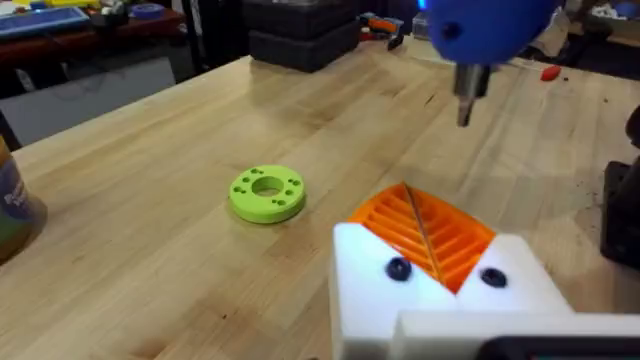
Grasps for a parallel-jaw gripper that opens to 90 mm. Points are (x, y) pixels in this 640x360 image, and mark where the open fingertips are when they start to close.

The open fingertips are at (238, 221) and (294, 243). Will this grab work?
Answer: No

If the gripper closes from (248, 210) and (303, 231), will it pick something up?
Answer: No

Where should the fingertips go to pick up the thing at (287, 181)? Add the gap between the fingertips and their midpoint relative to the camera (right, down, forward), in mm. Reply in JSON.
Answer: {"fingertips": [[268, 196], [313, 200]], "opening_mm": 55, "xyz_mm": [-31, 18, 432]}

